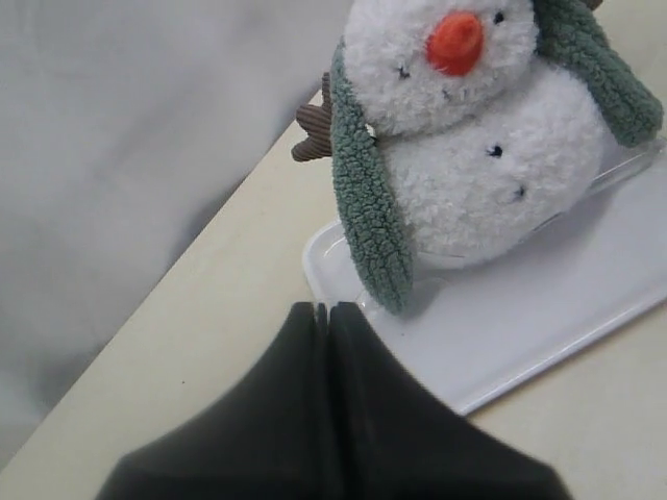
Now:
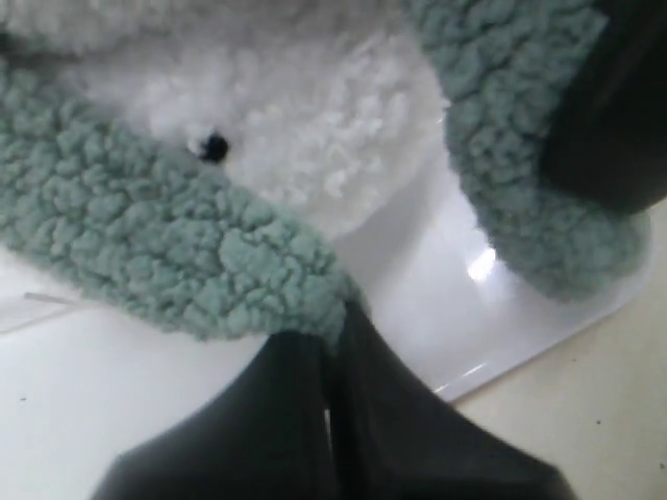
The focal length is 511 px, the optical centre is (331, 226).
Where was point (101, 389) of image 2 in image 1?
[455, 339]
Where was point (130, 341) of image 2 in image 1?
[464, 316]
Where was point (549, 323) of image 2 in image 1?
out of view
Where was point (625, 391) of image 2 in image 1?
out of view
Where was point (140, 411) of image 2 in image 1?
[481, 347]
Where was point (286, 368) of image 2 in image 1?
on the gripper
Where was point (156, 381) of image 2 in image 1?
[486, 333]
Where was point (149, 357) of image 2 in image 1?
[478, 323]
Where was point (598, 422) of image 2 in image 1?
out of view
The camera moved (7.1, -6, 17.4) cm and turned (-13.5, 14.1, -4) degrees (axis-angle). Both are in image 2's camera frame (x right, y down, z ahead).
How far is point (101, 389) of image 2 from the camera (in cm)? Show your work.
In image 1: (455, 339)
Lens distortion: small
With the camera's turn undone = (455, 339) rotated by (13.5, -14.1, 4) degrees = (321, 219)
Disparity in x = 321 - 101 = 220 px
Pixels from centre = 321 - 331 = -10 px
Depth = (focal length * move right - pixels from centre * move ahead) / disparity = (511 * 7.1 - (-10) * 17.4) / 220 = (3628.1 - (-174)) / 220 = 3802.1 / 220 = 17.3 cm
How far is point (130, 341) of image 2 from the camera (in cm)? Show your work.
In image 1: (464, 316)
Lens distortion: small
With the camera's turn undone = (464, 316) rotated by (13.5, -14.1, 4) degrees = (332, 198)
Disparity in x = 332 - 130 = 202 px
Pixels from centre = 332 - 331 = 1 px
Depth = (focal length * move right - pixels from centre * move ahead) / disparity = (511 * 7.1 - 1 * 17.4) / 202 = (3628.1 - 17.4) / 202 = 3610.7 / 202 = 17.9 cm
